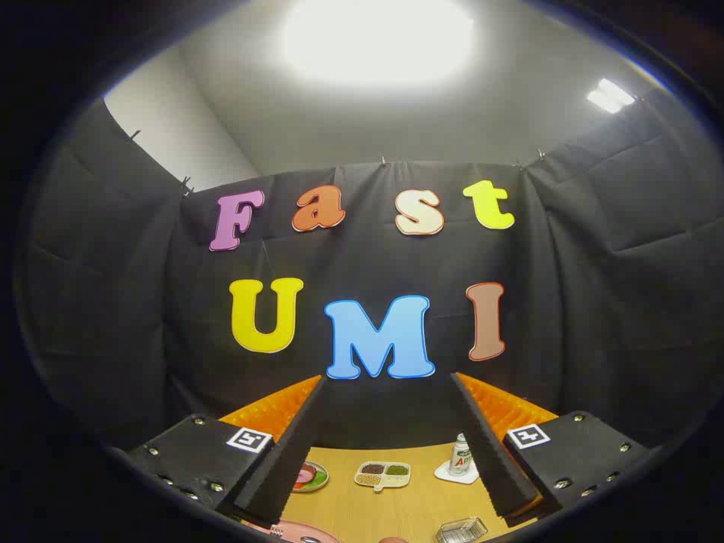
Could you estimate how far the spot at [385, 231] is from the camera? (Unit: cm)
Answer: That's 87.1 cm.
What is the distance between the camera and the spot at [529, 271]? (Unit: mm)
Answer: 742 mm from the camera.
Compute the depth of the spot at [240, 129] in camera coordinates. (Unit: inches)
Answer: I'd estimate 48.1 in.
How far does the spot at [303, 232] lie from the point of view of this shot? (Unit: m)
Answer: The spot at [303, 232] sits about 0.901 m away.
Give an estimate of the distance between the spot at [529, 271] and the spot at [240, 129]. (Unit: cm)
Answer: Around 192.0 cm.
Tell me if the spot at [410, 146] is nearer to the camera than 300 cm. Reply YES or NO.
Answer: YES
